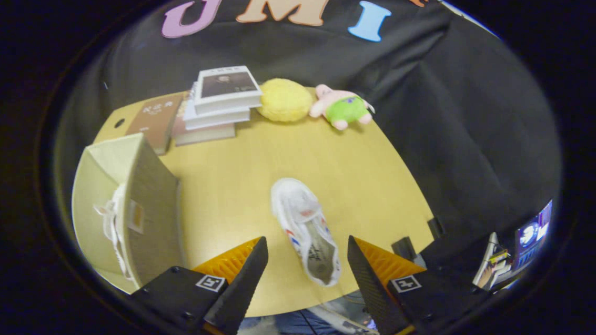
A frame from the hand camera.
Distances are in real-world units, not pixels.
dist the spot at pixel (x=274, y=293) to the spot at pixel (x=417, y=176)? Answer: Approx. 102.2 cm
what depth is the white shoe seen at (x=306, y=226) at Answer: Approx. 25.8 cm
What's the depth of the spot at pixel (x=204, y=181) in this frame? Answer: Approx. 34.5 cm
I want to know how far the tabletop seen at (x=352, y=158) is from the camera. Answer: Approx. 47.5 cm
